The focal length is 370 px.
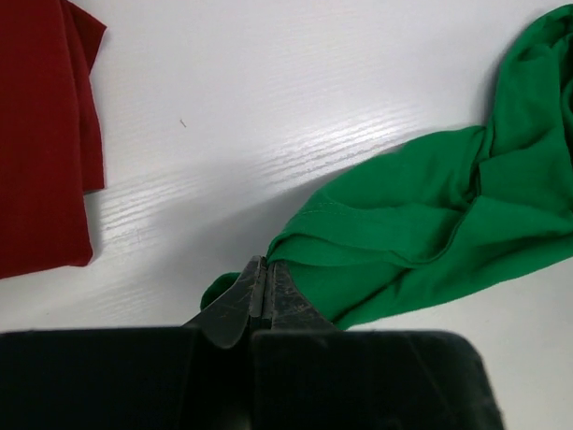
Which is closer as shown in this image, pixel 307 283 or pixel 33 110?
pixel 33 110

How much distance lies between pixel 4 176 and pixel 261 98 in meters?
0.170

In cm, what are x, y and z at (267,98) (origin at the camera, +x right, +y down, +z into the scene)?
(-1.4, -8.8, 27.9)

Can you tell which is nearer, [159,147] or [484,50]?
[159,147]

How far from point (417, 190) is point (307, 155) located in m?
0.094

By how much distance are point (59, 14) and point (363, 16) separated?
221 mm

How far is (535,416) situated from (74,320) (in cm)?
42.1

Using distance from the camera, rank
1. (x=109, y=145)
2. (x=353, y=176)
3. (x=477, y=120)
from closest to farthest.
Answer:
1. (x=109, y=145)
2. (x=353, y=176)
3. (x=477, y=120)

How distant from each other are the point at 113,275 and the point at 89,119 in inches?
4.05

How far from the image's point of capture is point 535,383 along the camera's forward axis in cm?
35.2

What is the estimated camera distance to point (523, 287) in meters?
0.349

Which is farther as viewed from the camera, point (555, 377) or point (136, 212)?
point (555, 377)

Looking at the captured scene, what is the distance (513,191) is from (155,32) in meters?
0.311

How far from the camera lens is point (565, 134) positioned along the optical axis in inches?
13.04

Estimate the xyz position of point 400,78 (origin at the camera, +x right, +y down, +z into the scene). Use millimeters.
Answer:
(97, -115, 312)

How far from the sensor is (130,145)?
0.251 metres

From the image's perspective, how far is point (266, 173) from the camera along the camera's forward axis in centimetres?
27.9

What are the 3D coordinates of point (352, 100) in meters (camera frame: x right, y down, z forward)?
(0.054, -0.093, 0.299)

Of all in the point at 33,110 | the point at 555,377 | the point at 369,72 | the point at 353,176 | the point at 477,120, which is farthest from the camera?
the point at 555,377

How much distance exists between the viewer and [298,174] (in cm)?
28.6

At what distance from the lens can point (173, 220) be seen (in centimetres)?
25.9

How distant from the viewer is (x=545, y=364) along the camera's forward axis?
14.02 inches

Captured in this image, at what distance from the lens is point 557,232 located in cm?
30.3
